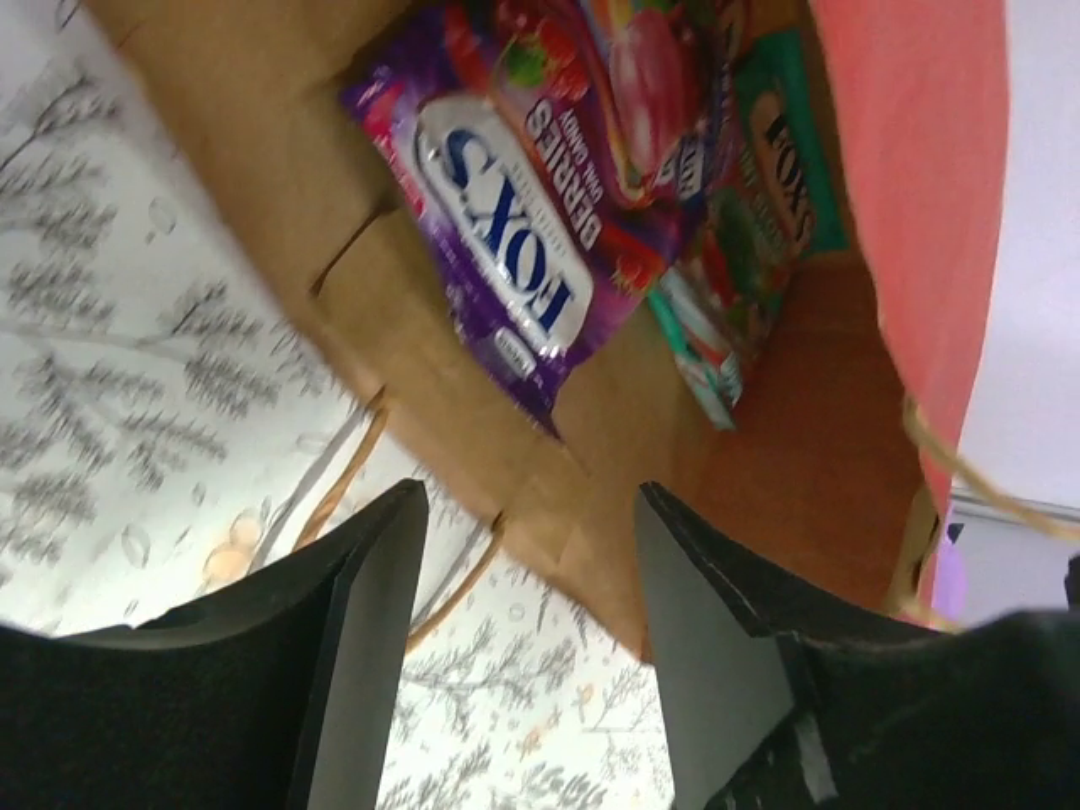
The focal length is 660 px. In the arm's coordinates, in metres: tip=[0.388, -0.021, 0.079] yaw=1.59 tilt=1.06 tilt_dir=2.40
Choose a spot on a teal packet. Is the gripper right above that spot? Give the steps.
Teal packet: at (785, 152)
Spot straight below the gripper: (345, 449)
Gap right in the image ≈ 0.250 m
Gap up in the image ≈ 0.117 m
Image right, in the arm's axes = (cos(yaw), sin(yaw)) = (cos(1.59), sin(1.59)) = (-0.019, 1.000)
Image up, in the arm's axes = (-sin(yaw), cos(yaw)) = (-1.000, -0.019)
Move = gap right × image right + gap up × image up = 0.250 × (-0.019, 1.000) + 0.117 × (-1.000, -0.019) = (-0.122, 0.248) m
Goal = tip + move = (0.388, -0.021) + (-0.122, 0.248) = (0.266, 0.227) m
Length of the move = √((-0.122)² + 0.248²) = 0.276 m
Lined up (within 0.02 m)? 0.276 ≥ 0.02, so no
